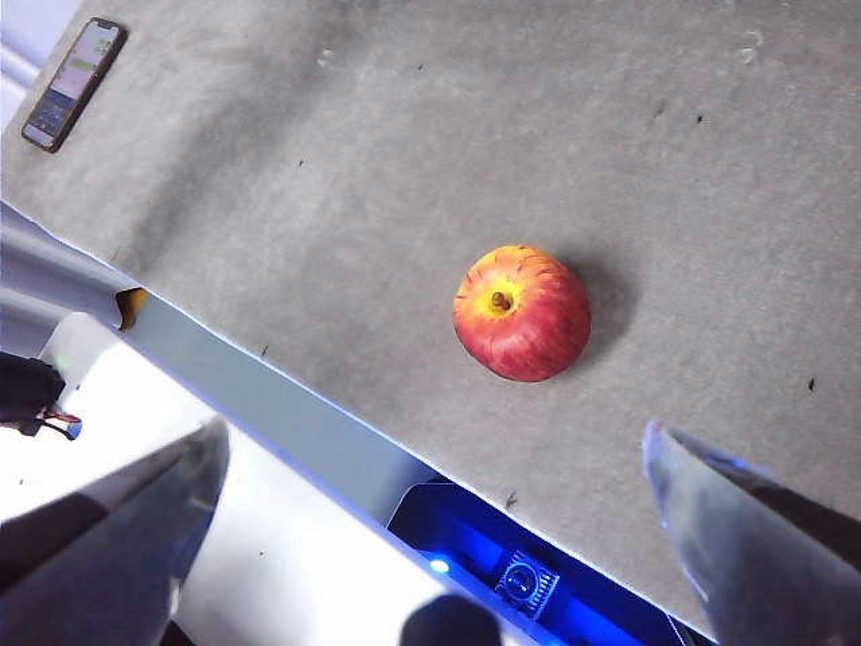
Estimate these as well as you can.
A gripper closing on the apple needs an opening of about 7 cm.
Checking the phone against the apple, the farther from the camera turns out to be the phone.
